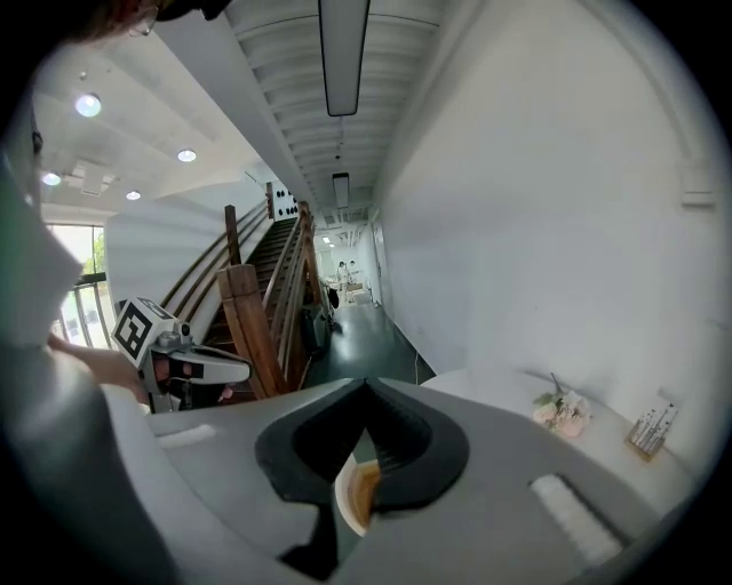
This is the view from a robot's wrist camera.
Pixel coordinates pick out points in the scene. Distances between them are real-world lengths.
The estimated distance from pixel <373, 171> to pixel <392, 278> is 177 cm.
The 3D distance between pixel <379, 352> and pixel <373, 192> comes to 298 cm.
Along the camera's viewing axis, pixel <336, 266> is 533 cm out.
